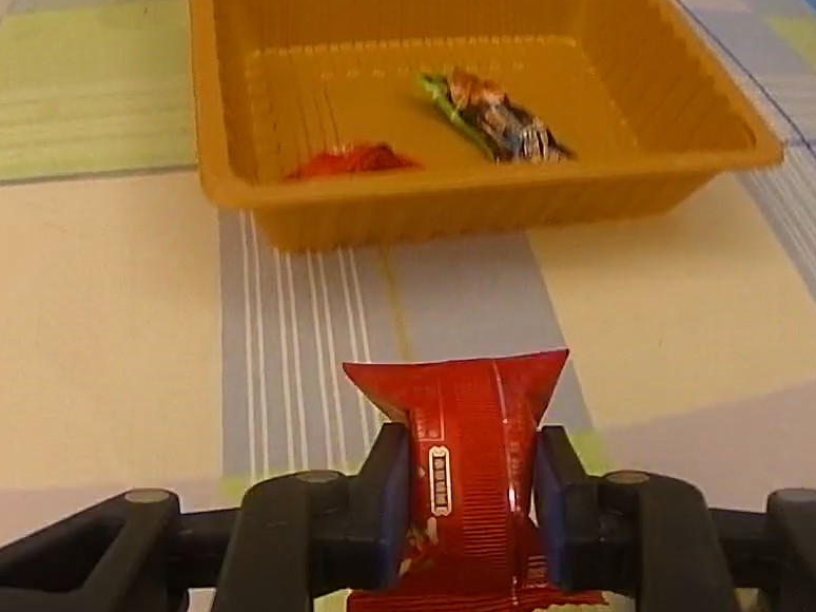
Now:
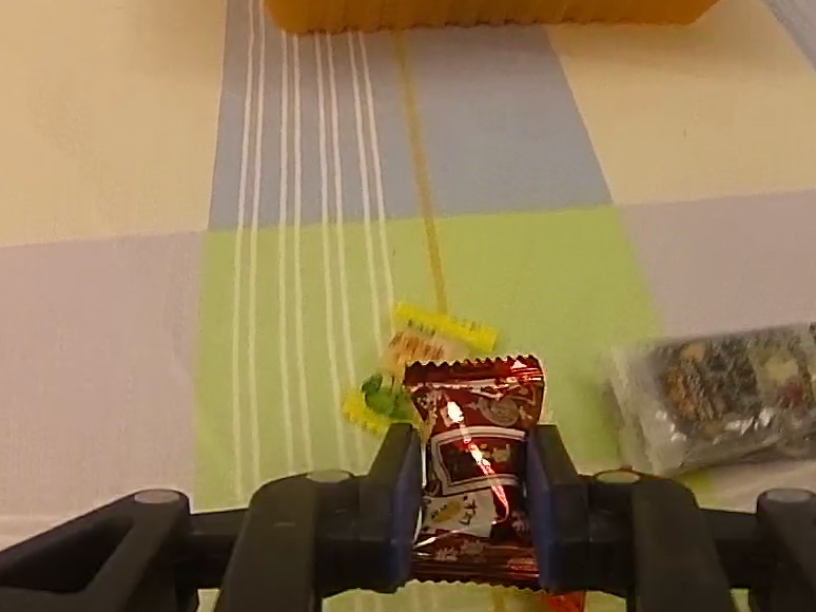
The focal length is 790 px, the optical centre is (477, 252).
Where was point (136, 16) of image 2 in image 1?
[131, 229]
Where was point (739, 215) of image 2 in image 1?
[710, 427]
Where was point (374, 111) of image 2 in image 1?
[368, 338]
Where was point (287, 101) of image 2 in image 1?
[285, 330]
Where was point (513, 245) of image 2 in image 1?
hidden
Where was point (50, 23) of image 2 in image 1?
[47, 233]
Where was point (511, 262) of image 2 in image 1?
hidden
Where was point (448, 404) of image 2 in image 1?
out of view
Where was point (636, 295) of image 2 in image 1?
hidden
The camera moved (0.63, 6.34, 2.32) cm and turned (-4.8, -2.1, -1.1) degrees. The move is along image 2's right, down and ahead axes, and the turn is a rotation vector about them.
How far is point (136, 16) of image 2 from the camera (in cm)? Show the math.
In image 1: (131, 229)
Lens distortion: too large to triangulate
Estimated depth ≈ 32.0 cm
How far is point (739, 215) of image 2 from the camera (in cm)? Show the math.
In image 1: (710, 427)
Lens distortion: too large to triangulate
Estimated depth ≈ 29.7 cm
